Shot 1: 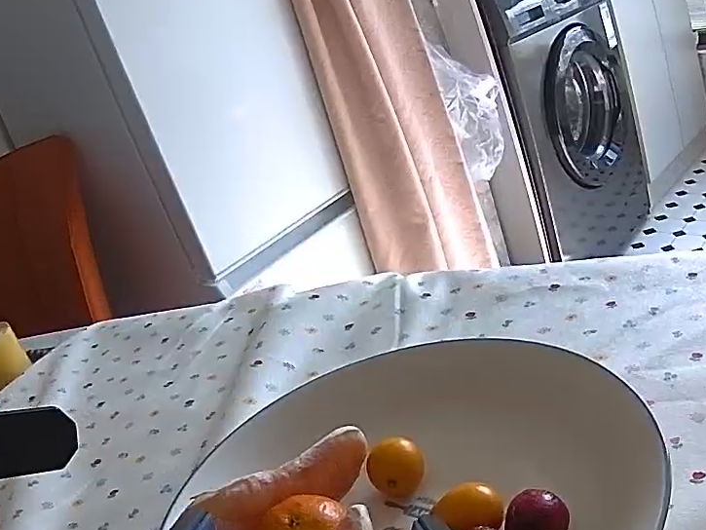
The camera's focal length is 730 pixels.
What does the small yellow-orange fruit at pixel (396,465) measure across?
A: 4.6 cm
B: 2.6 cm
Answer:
B
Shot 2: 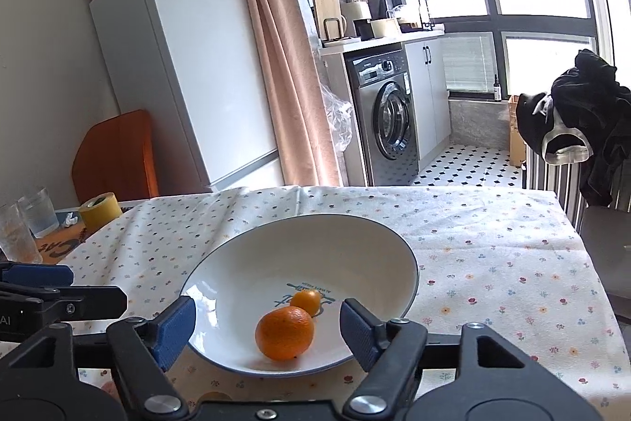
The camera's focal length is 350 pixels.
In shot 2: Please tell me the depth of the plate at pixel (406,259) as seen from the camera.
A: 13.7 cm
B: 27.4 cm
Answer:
B
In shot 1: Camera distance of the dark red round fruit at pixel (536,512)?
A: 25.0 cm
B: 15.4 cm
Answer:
A
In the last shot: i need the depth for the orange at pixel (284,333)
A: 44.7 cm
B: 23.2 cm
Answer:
B
